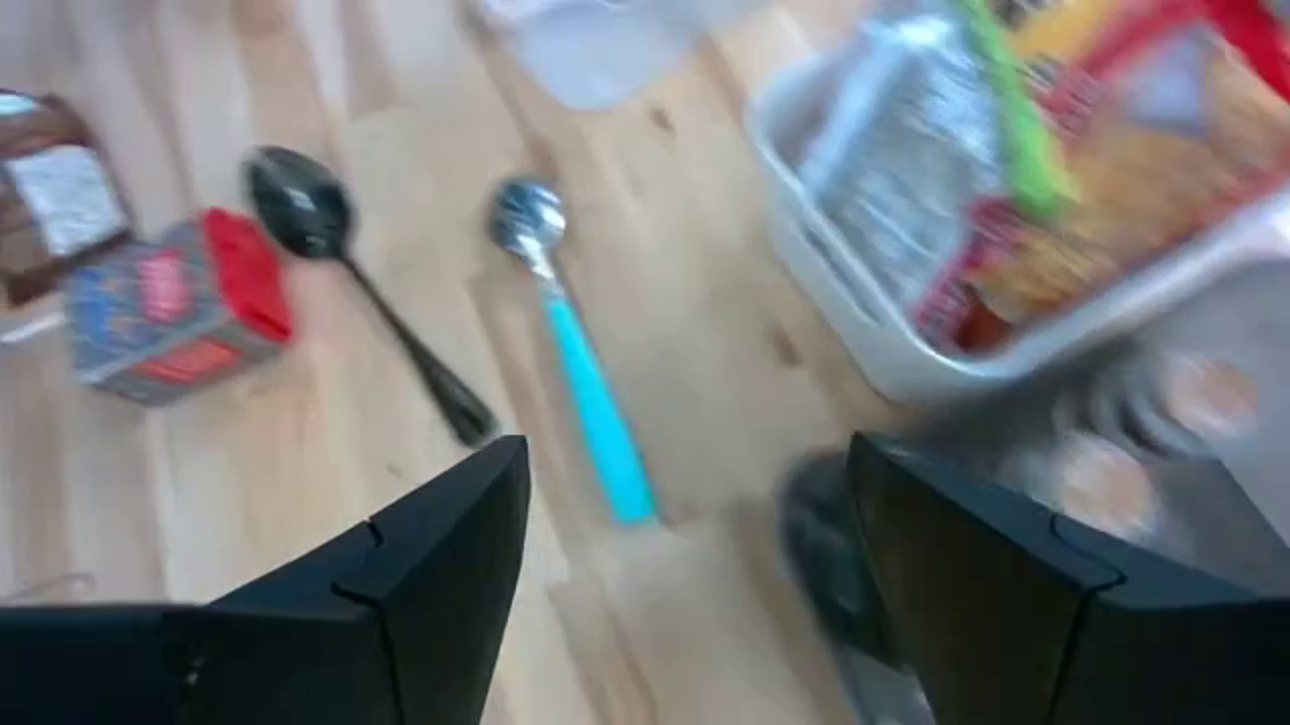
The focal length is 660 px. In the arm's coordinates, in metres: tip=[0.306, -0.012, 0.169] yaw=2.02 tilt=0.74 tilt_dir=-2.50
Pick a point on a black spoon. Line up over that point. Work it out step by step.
Black spoon: at (297, 192)
Where the gripper would land: (741, 551)
Gap right in the picture ≈ -0.215 m
Gap up in the picture ≈ 0.177 m
Picture right, in the arm's axes = (cos(yaw), sin(yaw)) = (cos(2.02), sin(2.02)) = (-0.434, 0.901)
Picture up, in the arm's axes = (-sin(yaw), cos(yaw)) = (-0.901, -0.434)
Move = gap right × picture right + gap up × picture up = -0.215 × (-0.434, 0.901) + 0.177 × (-0.901, -0.434) = (-0.066, -0.271) m
Goal = tip + move = (0.306, -0.012) + (-0.066, -0.271) = (0.240, -0.283) m
Distance to move = √((-0.066)² + (-0.271)²) = 0.279 m
Already lined up (within 0.02 m)? 0.279 ≥ 0.02, so no
